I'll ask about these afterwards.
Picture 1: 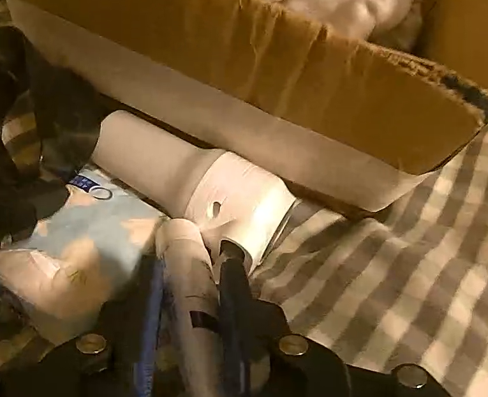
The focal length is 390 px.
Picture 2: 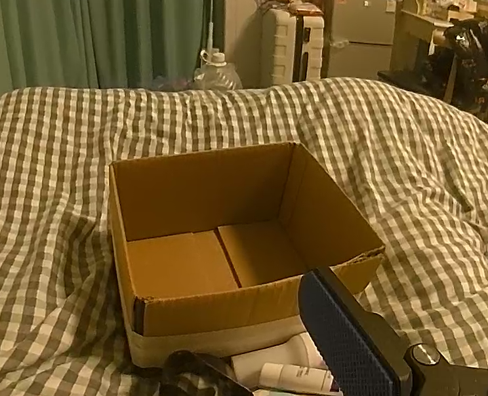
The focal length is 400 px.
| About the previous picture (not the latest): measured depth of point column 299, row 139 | 15.1 cm |
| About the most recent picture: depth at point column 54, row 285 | 31.8 cm |
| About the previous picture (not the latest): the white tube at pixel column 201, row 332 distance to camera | 10.0 cm |
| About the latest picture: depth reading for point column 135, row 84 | 235.1 cm |
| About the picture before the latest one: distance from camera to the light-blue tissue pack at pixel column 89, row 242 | 13.8 cm |
